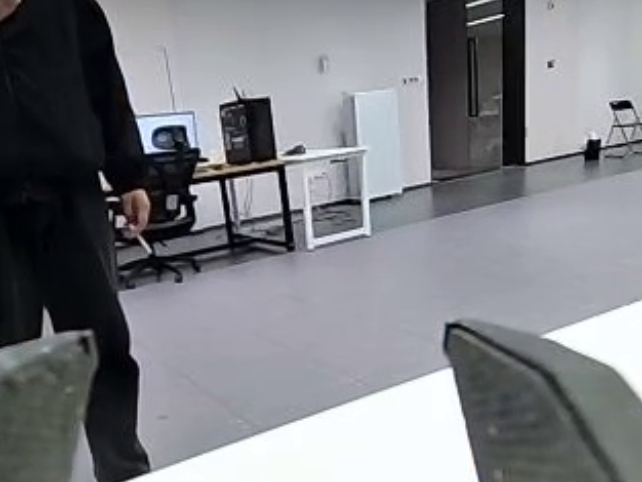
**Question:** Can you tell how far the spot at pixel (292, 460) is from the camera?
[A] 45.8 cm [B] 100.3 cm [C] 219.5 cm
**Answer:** [A] 45.8 cm

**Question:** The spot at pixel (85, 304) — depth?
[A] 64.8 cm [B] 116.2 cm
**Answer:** [B] 116.2 cm

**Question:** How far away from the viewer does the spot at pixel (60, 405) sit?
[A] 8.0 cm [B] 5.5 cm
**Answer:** [A] 8.0 cm

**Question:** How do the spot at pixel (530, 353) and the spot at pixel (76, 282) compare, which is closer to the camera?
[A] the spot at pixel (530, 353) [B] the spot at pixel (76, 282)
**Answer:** [A] the spot at pixel (530, 353)

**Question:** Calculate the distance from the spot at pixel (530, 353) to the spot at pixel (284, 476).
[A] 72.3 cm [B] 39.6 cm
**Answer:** [B] 39.6 cm

